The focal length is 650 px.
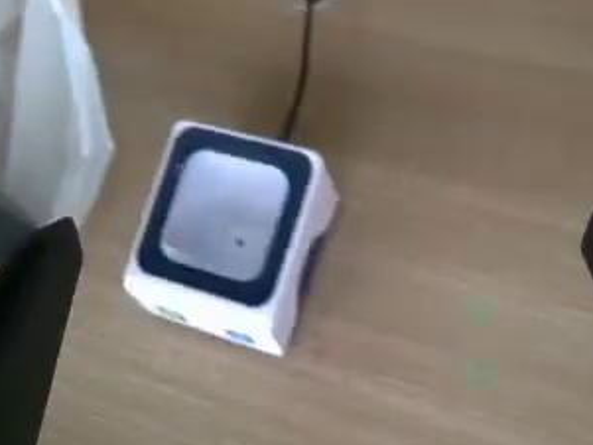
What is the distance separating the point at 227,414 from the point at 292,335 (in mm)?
61

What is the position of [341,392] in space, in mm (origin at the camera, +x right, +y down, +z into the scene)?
(27, 101, 374)

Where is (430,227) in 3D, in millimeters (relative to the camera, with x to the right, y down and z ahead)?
(84, 4, 405)

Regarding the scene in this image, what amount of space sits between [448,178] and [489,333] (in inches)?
4.06

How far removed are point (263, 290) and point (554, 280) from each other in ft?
0.574

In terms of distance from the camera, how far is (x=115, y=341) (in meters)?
0.406

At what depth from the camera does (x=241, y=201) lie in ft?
1.177

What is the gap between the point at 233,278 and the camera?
1.139 ft

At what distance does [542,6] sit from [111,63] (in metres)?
0.312

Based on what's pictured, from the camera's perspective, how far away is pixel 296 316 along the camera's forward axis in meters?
0.383

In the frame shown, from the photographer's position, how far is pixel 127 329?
408 millimetres

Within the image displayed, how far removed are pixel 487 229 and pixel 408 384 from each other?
10.8 centimetres

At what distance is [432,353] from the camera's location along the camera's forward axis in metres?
0.375

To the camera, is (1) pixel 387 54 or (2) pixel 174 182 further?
(1) pixel 387 54

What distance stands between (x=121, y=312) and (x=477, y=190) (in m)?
0.241

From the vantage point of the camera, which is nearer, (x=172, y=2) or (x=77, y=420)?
(x=77, y=420)

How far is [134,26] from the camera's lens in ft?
1.642

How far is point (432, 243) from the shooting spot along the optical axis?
0.401 meters

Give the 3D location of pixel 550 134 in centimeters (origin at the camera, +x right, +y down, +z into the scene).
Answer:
(16.2, -5.5, 41.9)

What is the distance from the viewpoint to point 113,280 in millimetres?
422

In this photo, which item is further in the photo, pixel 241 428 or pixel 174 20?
pixel 174 20
